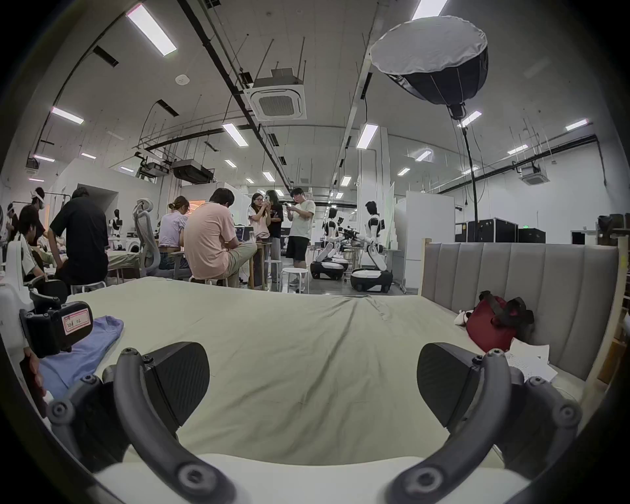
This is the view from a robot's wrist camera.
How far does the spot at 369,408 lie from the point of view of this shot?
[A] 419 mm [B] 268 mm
[B]

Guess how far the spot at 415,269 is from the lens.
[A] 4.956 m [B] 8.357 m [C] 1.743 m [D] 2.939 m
[D]

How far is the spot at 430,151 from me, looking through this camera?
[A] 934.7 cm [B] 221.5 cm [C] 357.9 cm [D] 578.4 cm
[D]

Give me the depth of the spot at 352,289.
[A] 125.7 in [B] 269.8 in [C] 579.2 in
[A]

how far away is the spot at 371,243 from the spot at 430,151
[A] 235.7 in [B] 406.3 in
[A]

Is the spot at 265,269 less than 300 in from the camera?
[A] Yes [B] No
[A]

